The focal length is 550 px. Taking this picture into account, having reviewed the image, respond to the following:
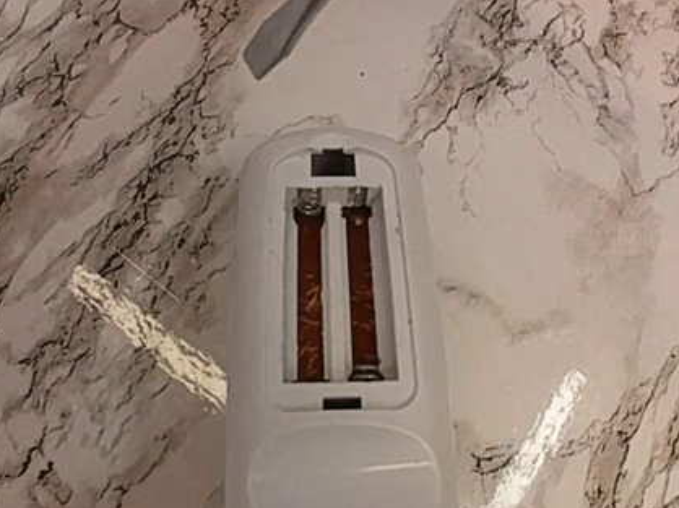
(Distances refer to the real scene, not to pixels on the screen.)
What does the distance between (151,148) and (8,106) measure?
0.205 ft

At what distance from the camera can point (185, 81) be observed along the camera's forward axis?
182 millimetres

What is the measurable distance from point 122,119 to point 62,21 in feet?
0.198

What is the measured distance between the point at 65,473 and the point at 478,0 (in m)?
0.232

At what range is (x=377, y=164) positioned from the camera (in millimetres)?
125

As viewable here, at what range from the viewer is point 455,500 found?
90 millimetres

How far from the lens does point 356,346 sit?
0.343ft

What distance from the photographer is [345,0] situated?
20.3 cm

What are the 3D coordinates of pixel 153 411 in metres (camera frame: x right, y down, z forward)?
(-0.053, 0.044, 0.144)

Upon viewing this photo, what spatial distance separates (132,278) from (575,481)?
15.0cm

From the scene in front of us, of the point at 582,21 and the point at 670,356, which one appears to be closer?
the point at 670,356

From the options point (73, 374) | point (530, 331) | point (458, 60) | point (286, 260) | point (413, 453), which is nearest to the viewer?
point (413, 453)

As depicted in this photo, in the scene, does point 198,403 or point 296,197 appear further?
point 198,403

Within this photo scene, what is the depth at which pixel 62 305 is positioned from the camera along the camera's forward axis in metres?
0.151

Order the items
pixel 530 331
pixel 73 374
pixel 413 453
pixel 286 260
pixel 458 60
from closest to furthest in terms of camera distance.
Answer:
pixel 413 453 → pixel 286 260 → pixel 73 374 → pixel 530 331 → pixel 458 60

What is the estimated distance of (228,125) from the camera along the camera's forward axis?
0.582 feet

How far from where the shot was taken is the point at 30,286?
15.2 cm

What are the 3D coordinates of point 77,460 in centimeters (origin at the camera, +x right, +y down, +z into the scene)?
(-7.5, 5.8, 13.7)

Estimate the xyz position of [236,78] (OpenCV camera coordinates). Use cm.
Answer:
(-3.6, -6.2, 18.4)

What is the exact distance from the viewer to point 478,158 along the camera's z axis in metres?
0.184

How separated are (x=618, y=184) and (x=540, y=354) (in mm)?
77

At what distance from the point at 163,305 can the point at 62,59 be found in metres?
0.107

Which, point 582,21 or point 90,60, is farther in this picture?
point 582,21
